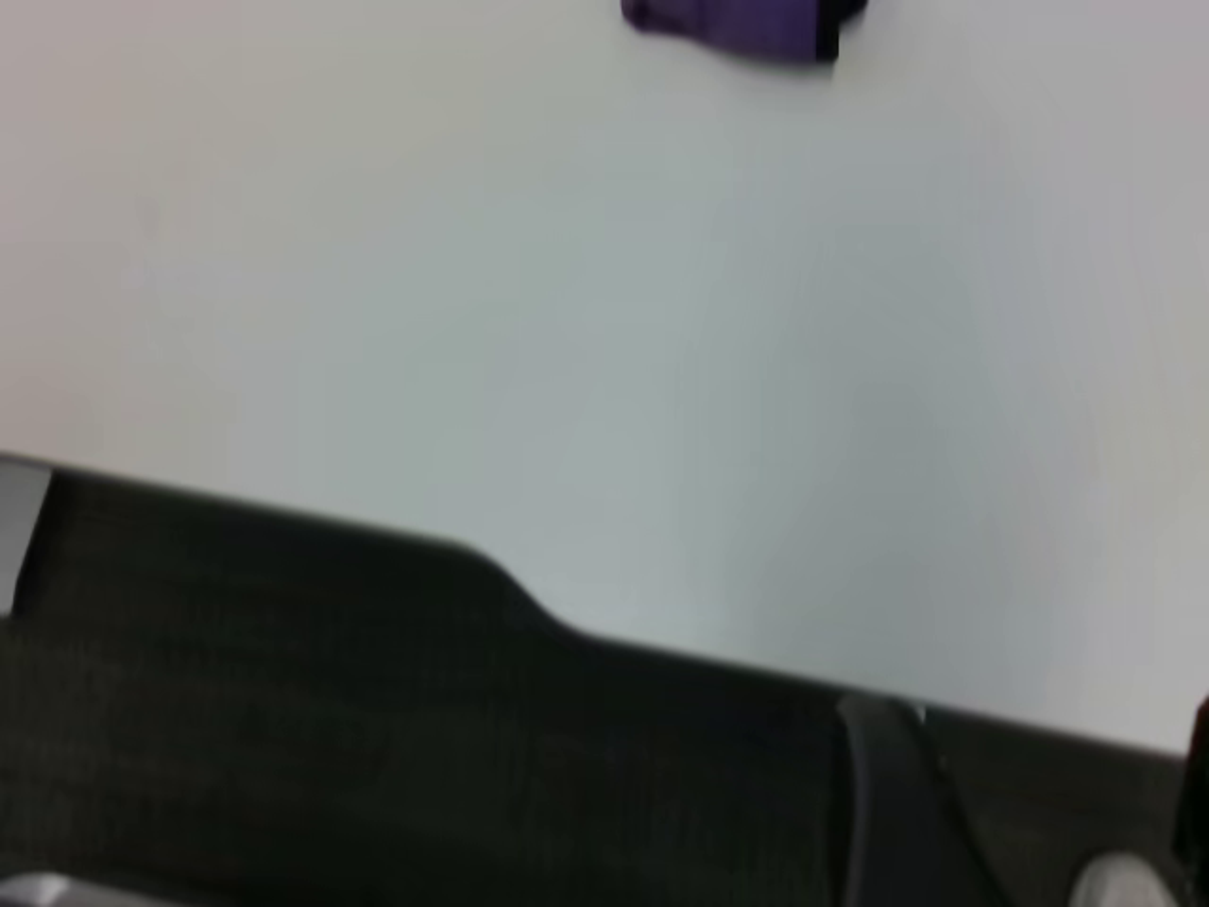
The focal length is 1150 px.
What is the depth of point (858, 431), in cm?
47.1
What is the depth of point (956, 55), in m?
0.513
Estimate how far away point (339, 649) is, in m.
1.394
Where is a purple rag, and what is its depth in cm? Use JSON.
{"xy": [769, 29], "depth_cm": 50.2}
